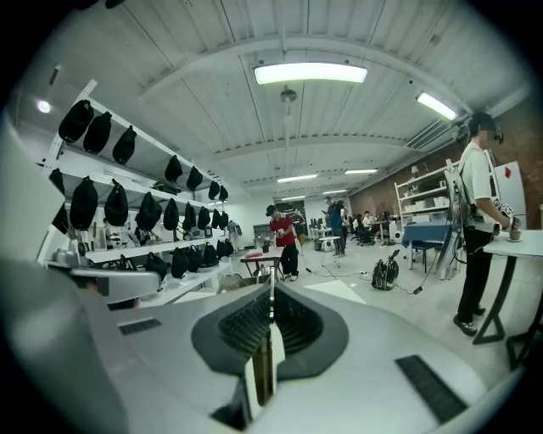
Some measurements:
Measured from the camera, the spot at pixel (218, 112) is 1.55 meters away.
The photo places the spot at pixel (282, 106) at a depth of 1.61 meters.
The direct distance between the spot at pixel (222, 227) and the spot at pixel (282, 106) works out to 2.09 meters.
The Euclidean distance from the spot at pixel (295, 165) to the spot at pixel (182, 297) measures 4.04 meters.
A string stretched from the spot at pixel (218, 112) to the spot at pixel (167, 132) would measure 1.01 meters.
In this photo, of the spot at pixel (222, 227) and the spot at pixel (280, 186), the one closer to the camera is the spot at pixel (222, 227).
Of the spot at pixel (167, 132) and the spot at pixel (182, 297), the lower depth value goes to the spot at pixel (182, 297).
Seen from the camera, the spot at pixel (295, 165) lies at a depth of 3.78 meters.
